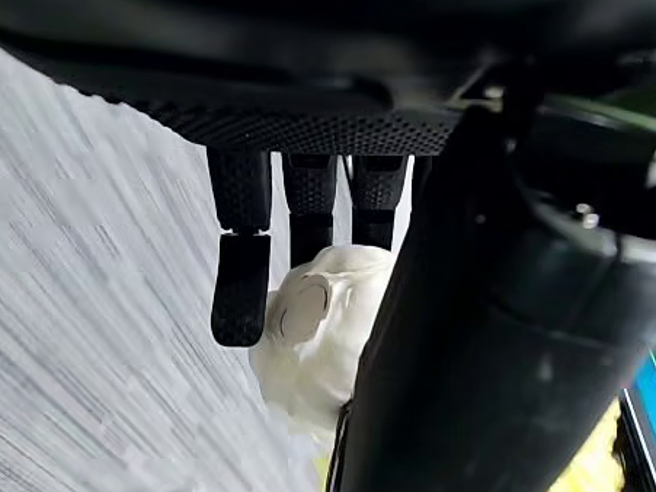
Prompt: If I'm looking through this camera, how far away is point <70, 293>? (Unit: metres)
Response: 0.92 m.

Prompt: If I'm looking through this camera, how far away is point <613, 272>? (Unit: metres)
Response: 0.04 m.

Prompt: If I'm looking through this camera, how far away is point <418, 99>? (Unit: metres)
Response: 0.06 m.

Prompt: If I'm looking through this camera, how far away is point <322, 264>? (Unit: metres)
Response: 0.14 m.

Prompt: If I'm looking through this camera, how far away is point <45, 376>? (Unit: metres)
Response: 0.86 m.

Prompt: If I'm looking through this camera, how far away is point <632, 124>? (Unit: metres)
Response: 0.05 m.

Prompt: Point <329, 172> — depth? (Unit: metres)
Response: 0.15 m.

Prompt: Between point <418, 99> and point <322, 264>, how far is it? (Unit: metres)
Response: 0.08 m.

